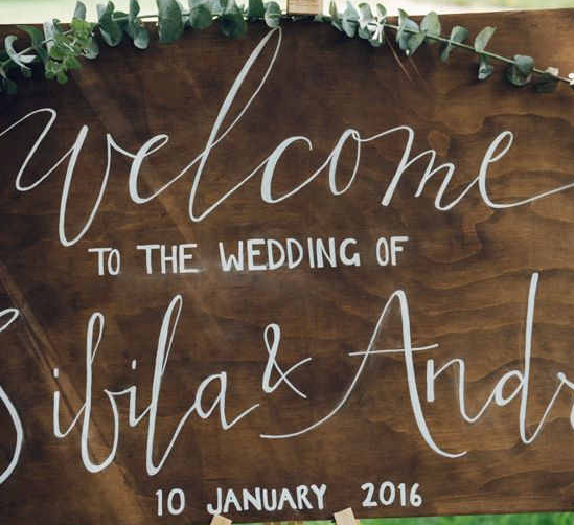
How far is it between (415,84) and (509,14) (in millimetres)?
190

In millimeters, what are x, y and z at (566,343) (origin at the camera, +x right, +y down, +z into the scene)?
(451, 131, 1349)

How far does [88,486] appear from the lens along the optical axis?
131 centimetres

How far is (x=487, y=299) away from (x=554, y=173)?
0.23m

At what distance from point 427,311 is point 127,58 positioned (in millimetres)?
626

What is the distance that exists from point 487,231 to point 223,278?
17.1 inches

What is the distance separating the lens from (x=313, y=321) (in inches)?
52.7

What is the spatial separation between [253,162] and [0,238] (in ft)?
1.37

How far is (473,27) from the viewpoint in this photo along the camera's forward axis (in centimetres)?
133

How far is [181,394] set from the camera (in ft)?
4.36

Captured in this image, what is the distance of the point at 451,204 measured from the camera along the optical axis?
4.41ft

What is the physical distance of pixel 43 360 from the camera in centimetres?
132

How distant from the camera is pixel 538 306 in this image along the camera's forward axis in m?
1.35

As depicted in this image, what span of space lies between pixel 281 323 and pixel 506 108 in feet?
1.65

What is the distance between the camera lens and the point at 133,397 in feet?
4.34

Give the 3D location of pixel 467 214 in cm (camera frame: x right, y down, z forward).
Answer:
(29, -8, 135)

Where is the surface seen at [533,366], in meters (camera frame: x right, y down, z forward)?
(0.40, 0.17, 1.35)

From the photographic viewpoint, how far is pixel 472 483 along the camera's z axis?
4.41 feet
